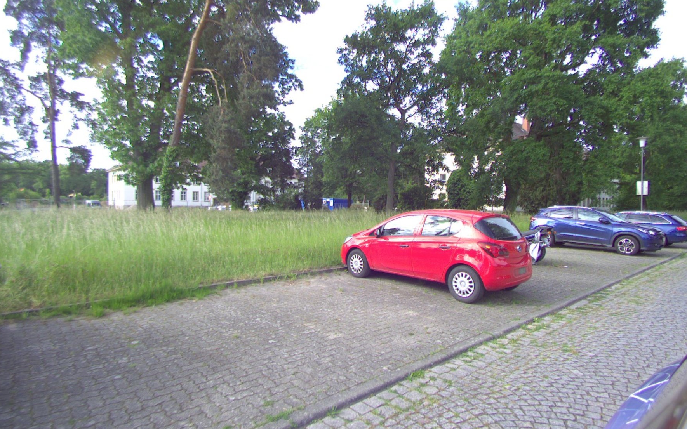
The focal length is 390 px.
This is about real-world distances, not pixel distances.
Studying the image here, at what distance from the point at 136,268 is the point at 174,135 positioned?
63.9 ft

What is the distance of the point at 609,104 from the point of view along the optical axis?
2960 cm

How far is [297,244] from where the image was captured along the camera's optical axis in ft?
30.8

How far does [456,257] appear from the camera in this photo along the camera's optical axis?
6550 millimetres

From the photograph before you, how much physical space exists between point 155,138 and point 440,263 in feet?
79.5

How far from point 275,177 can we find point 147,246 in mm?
45938

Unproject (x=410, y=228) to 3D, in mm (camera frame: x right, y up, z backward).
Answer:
(1366, -281, -7952)

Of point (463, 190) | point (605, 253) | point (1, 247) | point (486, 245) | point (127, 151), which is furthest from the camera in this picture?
point (463, 190)

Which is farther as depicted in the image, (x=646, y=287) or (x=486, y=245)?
(x=646, y=287)

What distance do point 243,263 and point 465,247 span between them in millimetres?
4454

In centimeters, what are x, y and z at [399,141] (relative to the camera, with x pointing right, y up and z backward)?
(480, 600, -3280)

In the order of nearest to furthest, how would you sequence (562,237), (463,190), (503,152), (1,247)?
(1,247), (562,237), (503,152), (463,190)

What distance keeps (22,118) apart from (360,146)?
3276 centimetres

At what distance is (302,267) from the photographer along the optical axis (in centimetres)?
836

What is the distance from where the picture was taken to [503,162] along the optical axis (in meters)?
33.1

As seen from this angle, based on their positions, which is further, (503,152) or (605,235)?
(503,152)

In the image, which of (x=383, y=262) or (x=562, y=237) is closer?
(x=383, y=262)

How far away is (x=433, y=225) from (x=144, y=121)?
24.5 metres

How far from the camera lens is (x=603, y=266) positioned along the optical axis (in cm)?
1029

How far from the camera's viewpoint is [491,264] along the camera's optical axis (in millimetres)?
6170

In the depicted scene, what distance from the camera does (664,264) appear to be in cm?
1093

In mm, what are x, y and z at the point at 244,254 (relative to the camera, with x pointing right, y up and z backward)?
(-2140, -844, -8333)

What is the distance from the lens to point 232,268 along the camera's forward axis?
7.52 metres
